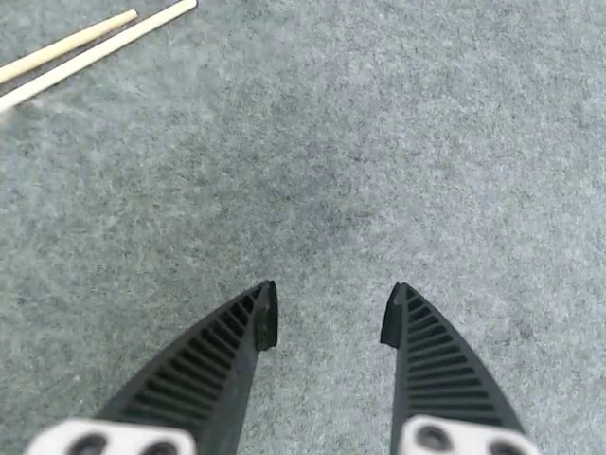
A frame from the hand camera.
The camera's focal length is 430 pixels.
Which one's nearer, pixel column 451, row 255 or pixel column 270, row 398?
pixel column 270, row 398
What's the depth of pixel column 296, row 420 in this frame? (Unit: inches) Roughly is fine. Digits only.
9
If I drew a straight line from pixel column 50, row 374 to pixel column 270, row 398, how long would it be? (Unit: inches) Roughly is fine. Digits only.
4
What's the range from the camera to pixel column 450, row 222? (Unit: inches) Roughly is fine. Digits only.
11
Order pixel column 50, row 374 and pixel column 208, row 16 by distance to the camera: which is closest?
pixel column 50, row 374
